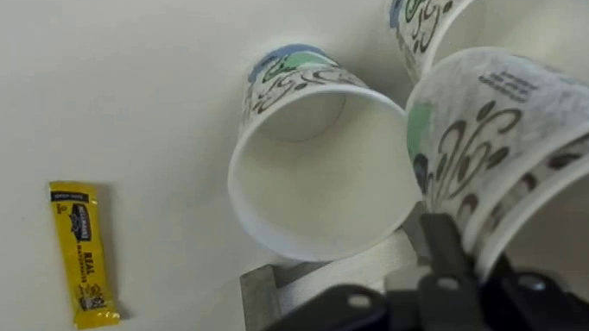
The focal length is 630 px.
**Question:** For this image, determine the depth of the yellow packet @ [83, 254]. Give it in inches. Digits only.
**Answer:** 15.6

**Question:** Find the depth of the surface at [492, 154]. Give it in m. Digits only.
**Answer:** 0.147

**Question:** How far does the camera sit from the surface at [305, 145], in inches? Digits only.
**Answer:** 15.2

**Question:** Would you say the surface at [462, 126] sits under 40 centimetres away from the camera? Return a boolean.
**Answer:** True

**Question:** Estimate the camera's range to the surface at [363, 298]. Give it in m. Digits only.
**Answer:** 0.119

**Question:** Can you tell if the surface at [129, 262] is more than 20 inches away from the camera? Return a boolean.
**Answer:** False

